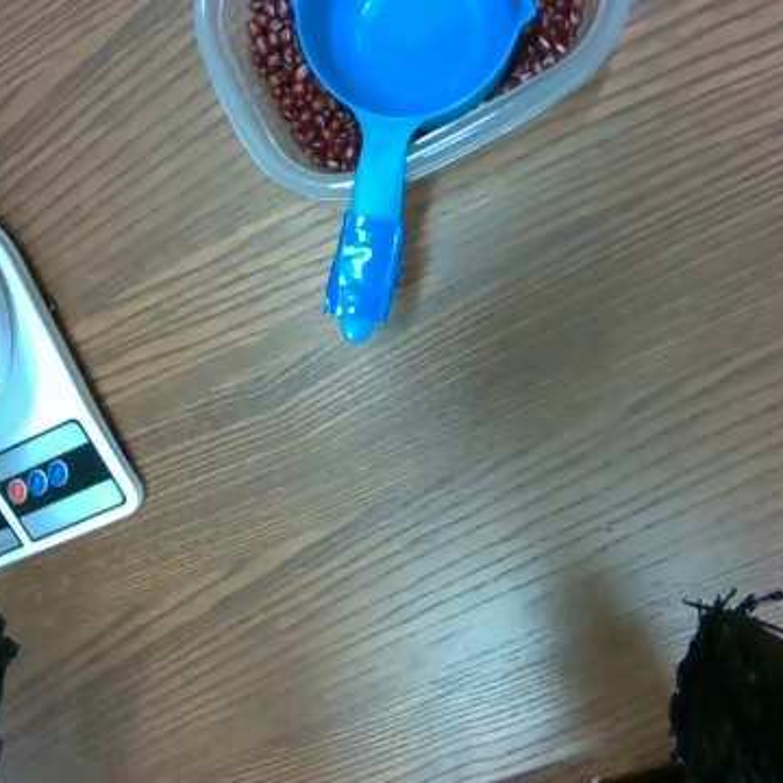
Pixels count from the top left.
Getting the fingertips onto the small blue plastic scoop requires moving 2.3 cm right, 7.6 cm up and 25.9 cm forward.
